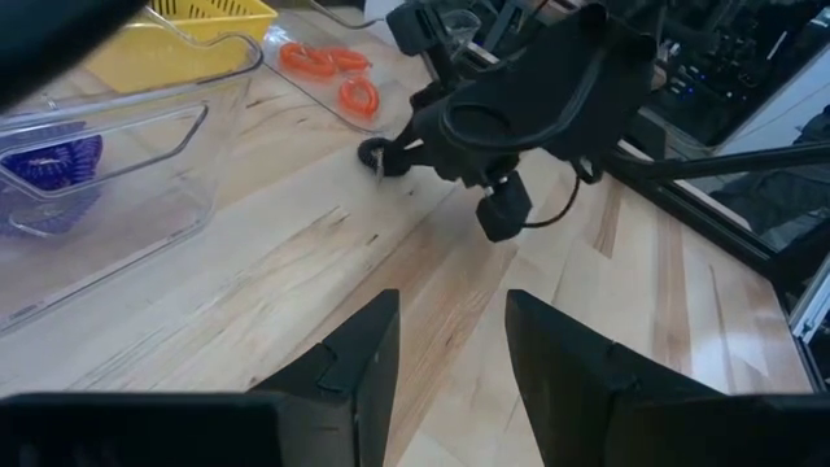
<question>I want to know the distance between the gripper fingertips and the purple spring keychain at (53, 167). Report lengths in centimetres.</question>
<answer>23.6 centimetres</answer>
<question>I want to know the distance between the gripper fingertips and the orange-red spring keychain at (358, 91). Report lengths in centimetres.</question>
<answer>39.0 centimetres</answer>
